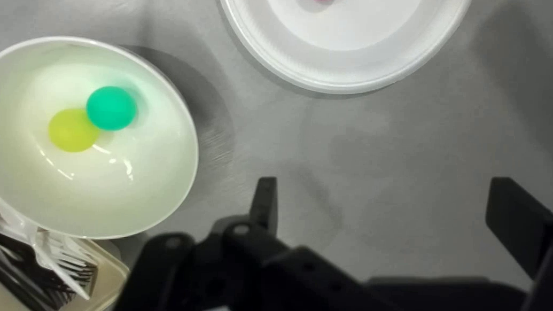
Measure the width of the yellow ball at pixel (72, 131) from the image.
1.4 inches
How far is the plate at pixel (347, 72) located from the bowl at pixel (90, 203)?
10.6 inches
